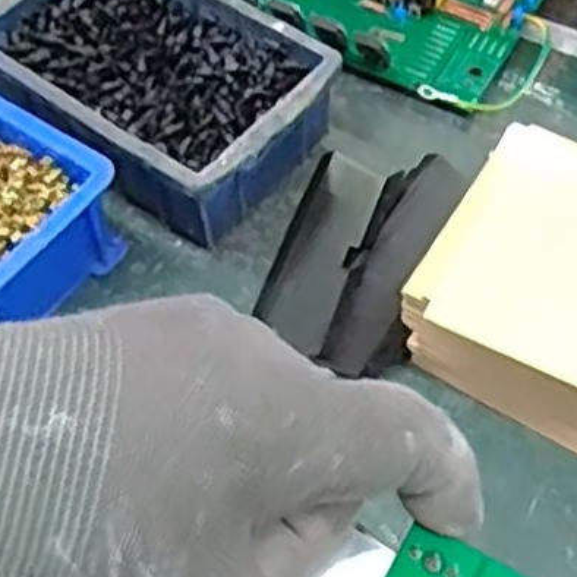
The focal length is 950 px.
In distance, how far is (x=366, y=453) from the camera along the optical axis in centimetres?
22.6

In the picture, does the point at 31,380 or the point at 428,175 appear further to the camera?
the point at 428,175

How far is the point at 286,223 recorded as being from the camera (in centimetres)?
42.0

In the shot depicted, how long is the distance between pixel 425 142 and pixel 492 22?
0.088 m

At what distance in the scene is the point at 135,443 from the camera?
0.677 feet

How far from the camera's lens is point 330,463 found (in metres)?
0.222

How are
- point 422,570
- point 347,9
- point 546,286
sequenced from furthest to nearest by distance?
1. point 347,9
2. point 546,286
3. point 422,570

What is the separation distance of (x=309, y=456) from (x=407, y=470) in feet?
0.098

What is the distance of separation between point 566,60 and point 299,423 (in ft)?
1.048

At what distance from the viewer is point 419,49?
468 millimetres

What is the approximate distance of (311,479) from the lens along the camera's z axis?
8.71 inches

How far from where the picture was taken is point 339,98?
0.455m

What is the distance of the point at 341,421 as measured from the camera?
8.83 inches

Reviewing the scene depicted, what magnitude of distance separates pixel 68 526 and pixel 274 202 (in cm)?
24.2

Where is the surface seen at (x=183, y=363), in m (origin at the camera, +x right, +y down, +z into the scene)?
(-0.024, 0.017, 0.220)

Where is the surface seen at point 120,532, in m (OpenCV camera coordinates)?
(-0.035, 0.051, 0.203)

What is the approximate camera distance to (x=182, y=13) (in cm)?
43.5

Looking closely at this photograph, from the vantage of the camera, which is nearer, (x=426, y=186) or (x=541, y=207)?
(x=541, y=207)

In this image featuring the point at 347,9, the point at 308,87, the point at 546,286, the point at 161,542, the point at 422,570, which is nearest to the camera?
the point at 161,542

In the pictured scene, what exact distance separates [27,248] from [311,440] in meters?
0.170

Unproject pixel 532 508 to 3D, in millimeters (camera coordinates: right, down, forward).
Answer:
(90, 81, 347)

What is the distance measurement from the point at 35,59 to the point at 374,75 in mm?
159

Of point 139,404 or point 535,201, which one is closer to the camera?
point 139,404
